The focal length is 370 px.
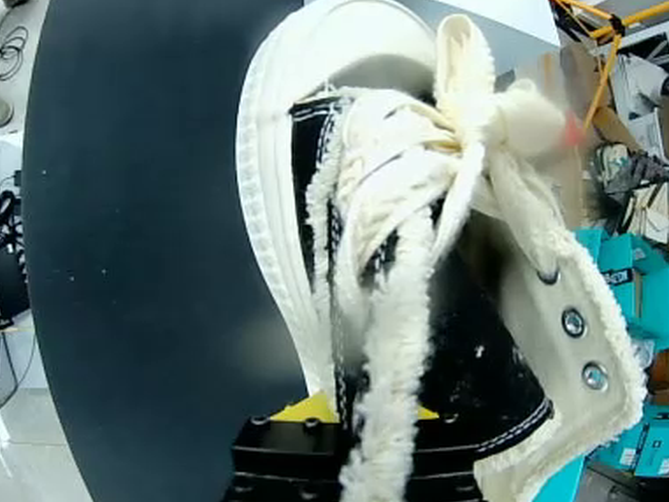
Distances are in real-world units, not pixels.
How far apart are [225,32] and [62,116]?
0.215 meters

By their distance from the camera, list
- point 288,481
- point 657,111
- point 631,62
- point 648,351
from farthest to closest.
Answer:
point 631,62 → point 657,111 → point 648,351 → point 288,481

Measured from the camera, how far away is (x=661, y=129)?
1.329 meters

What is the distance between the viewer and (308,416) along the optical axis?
9.4 centimetres

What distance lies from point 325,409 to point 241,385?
326 millimetres

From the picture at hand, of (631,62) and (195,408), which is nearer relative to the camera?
(195,408)

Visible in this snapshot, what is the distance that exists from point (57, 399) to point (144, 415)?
118 mm

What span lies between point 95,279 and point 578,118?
6.657ft

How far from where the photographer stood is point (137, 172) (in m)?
0.349

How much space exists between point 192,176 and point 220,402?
0.252m

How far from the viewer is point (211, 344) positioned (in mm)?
378

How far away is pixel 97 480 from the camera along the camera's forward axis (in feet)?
1.088

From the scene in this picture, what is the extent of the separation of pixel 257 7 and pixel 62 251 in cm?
36.3

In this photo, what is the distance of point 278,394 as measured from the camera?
0.402 m

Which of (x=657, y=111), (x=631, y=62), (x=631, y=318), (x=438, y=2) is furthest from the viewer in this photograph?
(x=631, y=62)

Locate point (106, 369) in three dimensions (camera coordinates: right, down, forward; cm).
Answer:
(-25.7, 13.1, 34.1)

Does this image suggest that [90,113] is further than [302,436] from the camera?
Yes

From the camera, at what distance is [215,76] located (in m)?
0.368

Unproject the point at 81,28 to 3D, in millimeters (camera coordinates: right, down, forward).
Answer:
(-315, -269, 311)

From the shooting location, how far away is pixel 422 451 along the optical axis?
0.076 meters

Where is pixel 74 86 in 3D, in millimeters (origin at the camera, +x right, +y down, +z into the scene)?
(-303, -187, 317)

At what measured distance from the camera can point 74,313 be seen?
1.082 feet

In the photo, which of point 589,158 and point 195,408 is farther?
point 589,158
